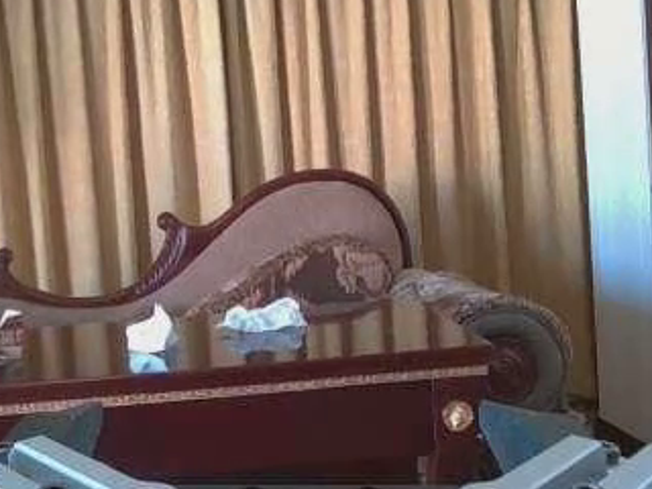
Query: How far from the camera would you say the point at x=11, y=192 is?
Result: 3.08m
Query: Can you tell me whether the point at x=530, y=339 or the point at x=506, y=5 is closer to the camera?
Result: the point at x=530, y=339
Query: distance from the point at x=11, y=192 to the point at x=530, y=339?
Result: 2.13m
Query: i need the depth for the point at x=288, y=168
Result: 3.27m
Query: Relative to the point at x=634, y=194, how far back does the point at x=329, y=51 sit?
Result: 0.62m
